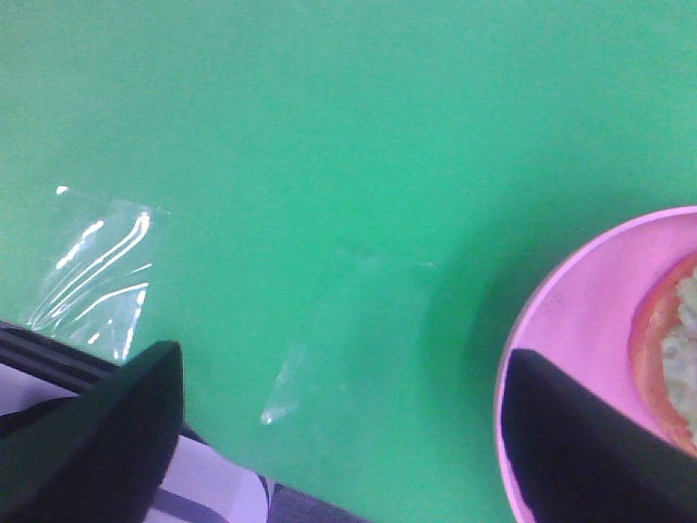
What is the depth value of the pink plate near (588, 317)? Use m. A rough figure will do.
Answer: 0.28m.
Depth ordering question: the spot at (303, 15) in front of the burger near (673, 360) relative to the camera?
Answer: No.
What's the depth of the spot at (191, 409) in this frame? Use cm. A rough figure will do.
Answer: 27cm.
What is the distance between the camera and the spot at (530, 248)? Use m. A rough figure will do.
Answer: 0.28m.
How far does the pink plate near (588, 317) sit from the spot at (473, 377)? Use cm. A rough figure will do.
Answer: 7cm.
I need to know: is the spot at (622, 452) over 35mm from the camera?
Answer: Yes.
